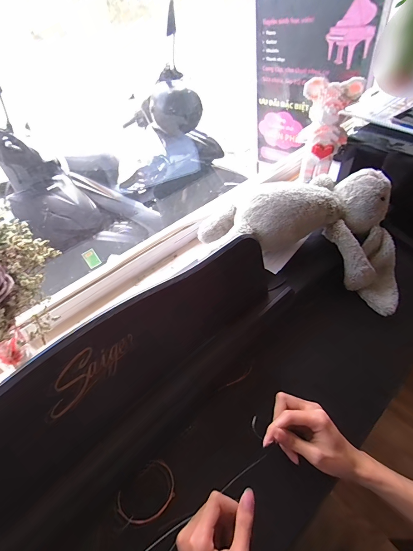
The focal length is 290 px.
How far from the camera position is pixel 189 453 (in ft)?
1.513

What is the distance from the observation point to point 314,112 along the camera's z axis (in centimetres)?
85.3

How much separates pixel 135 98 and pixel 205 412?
1826 mm

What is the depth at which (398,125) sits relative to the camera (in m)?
0.730

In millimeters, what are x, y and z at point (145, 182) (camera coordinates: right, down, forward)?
(-348, -525, 1652)

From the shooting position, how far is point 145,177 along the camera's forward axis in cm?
163.4

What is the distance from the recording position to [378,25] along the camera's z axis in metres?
1.405

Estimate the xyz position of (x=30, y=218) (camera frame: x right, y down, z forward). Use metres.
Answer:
(-0.638, -0.205, 1.058)

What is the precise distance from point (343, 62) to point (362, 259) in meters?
1.572

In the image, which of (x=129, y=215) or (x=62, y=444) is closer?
(x=62, y=444)

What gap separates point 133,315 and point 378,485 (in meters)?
0.415

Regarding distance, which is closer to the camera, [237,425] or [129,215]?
[237,425]

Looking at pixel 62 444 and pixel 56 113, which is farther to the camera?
pixel 56 113

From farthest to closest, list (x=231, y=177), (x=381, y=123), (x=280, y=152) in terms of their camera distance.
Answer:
(x=280, y=152) → (x=231, y=177) → (x=381, y=123)

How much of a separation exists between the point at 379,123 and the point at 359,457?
788 mm

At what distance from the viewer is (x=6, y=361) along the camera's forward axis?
504 millimetres

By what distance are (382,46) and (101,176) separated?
61.65 inches

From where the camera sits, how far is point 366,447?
107.5 cm

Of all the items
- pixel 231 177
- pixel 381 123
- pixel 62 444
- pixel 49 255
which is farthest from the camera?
pixel 231 177

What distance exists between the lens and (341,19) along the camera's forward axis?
145.5 centimetres

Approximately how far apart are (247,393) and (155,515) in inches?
8.20

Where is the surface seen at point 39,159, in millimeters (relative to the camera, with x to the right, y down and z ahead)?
(-601, -418, 1048)

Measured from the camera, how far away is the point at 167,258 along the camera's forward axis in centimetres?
82.1
